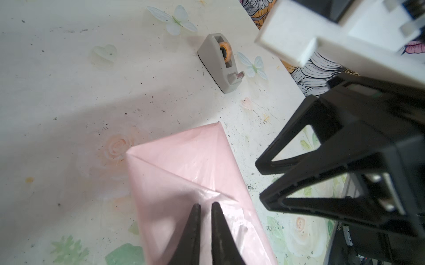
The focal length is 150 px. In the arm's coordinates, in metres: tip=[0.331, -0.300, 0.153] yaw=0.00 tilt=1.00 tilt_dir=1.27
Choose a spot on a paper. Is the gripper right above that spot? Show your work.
Paper: at (172, 161)
Going straight down, the gripper lands at: (205, 213)
Error right in the image ≈ -0.023 m
Error up in the image ≈ 0.030 m
Image right, in the arm's axes = (cos(yaw), sin(yaw)) = (cos(0.00), sin(0.00)) = (1.000, 0.000)
Image up, in the arm's axes = (-sin(yaw), cos(yaw)) = (0.000, 1.000)
Move = error right · image right + error up · image up = -0.023 · (1.000, 0.000) + 0.030 · (0.000, 1.000) = (-0.023, 0.030) m
New position = tip + move = (0.331, -0.300) + (-0.023, 0.030) = (0.308, -0.270) m
Distance to move = √((-0.023)² + 0.030²) = 0.038 m
Lined up (within 0.02 m)? 0.038 ≥ 0.02, so no
